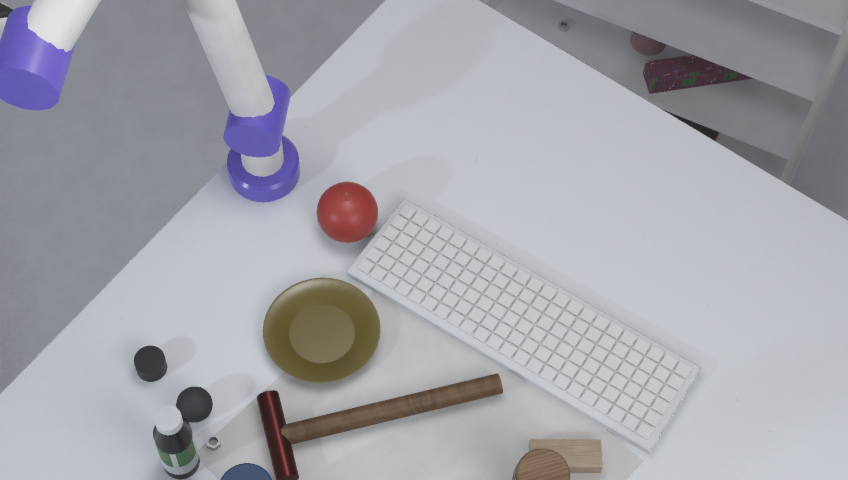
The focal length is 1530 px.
Along the camera's viewing axis, the bottle seen at (175, 443) is 1.69 m out.
Looking through the camera, the plate seen at (321, 330) is about 1.87 m away.
The estimated distance from the hammer seen at (358, 417) to the block seen at (574, 453) is 0.26 m.
As the crow flies, the plate seen at (321, 330) to the bottle seen at (175, 443) is 0.26 m.
The straight-line distance between the point at (482, 350) and the point at (241, 323) is 0.30 m.
The block seen at (574, 453) is at a depth of 1.79 m.
